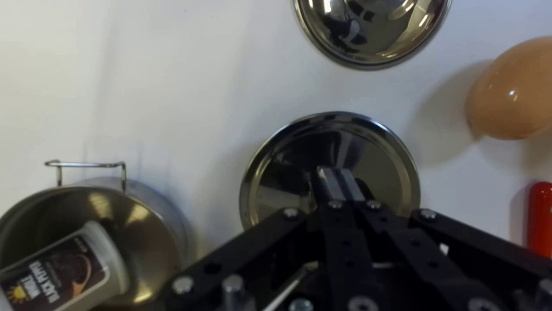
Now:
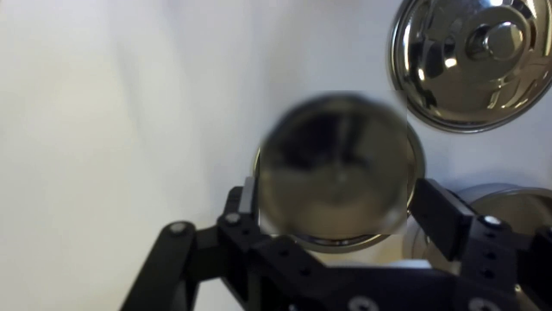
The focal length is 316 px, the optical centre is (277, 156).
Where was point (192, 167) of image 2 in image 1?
out of view
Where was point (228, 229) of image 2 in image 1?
on the gripper
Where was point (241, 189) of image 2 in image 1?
on the gripper
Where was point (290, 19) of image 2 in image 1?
out of view
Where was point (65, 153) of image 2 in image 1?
out of view
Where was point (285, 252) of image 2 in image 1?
on the gripper
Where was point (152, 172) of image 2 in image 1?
out of view
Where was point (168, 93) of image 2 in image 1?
out of view
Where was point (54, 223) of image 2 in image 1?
out of view
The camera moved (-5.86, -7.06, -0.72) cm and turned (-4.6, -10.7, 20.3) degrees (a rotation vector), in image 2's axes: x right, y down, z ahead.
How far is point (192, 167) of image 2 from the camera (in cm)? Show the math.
In image 1: out of view, so can't triangulate
Estimated depth ~ 18.9 cm
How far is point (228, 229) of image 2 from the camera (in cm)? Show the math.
In image 1: it moves with the camera, so can't triangulate
Estimated depth ~ 11.4 cm
